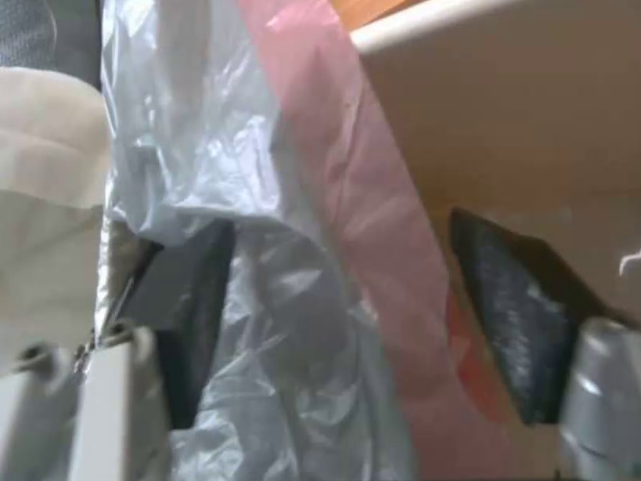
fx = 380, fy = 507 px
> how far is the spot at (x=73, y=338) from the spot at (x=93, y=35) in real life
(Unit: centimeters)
Roughly 35.5 cm.
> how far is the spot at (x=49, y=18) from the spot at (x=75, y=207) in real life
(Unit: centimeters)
Roughly 29.7 cm.
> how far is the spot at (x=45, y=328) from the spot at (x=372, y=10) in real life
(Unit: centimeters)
Roughly 34.1 cm.
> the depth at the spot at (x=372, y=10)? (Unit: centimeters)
Maybe 27.8 cm.
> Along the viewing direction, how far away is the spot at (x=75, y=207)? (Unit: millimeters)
About 316 mm.
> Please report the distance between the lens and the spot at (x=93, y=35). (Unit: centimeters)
52.5 cm from the camera.
